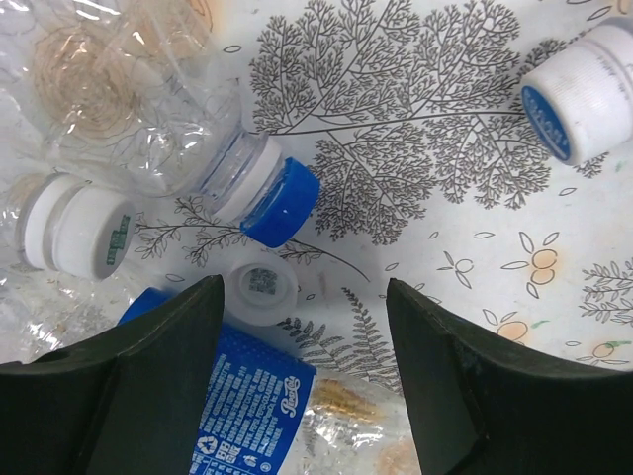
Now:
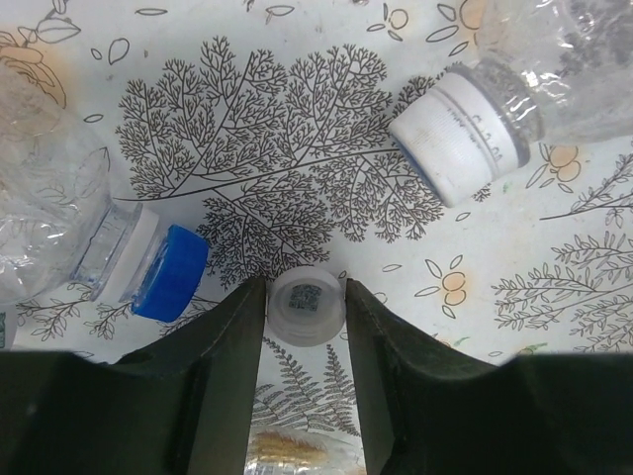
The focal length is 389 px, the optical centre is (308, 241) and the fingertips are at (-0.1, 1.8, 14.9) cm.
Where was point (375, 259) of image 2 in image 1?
[469, 224]
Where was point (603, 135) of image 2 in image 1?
out of view
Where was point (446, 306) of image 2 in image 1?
[531, 284]
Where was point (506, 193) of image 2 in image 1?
[619, 173]
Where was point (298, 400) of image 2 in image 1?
[364, 358]
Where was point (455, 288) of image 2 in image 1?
[544, 266]
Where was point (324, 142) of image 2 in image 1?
[443, 98]
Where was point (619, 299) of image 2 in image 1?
out of view
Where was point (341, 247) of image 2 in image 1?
[438, 207]
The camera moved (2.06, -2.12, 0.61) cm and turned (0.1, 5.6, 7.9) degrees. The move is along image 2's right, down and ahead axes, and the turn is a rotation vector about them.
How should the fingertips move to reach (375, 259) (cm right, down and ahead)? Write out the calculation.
Match in image 1: (469, 224)
Lens distortion: small
Without the rotation = (469, 224) rotated by (-0.1, -5.6, -7.9) degrees = (423, 207)
Disparity in y = 207 - 259 = -52 px
Pixels from centre = 207 - 241 = -34 px
Depth = (focal length * move down - pixels from centre * move ahead) / disparity = (389 * (-2.12) - (-34) * 0.61) / (-52) = (-824.68 - (-20.74)) / (-52) = -803.94 / (-52) = 15.5 cm
Right of the camera = (x - centre x) * depth / focal length = (375 - 308) * 15.5 / 389 = 2.7 cm
Down from the camera = (y - centre y) * depth / focal length = (259 - 241) * 15.5 / 389 = 0.7 cm
From the fingertips = (right, down, depth) - fingertips = (2.7, 0.7, 15.5) - (-0.1, 1.8, 14.9) = (2.8, -1.1, 0.6) cm
Between the fingers? maybe
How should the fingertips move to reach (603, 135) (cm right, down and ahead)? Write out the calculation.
Match in image 1: out of view, so can't triangulate
Estimated depth: about 13.7 cm
Right of the camera: about 10.6 cm
Down from the camera: about -3.8 cm
From the fingertips = (right, down, depth) - fingertips = (10.6, -3.8, 13.7) - (-0.1, 1.8, 14.9) = (10.7, -5.6, -1.2) cm
Between the fingers? no
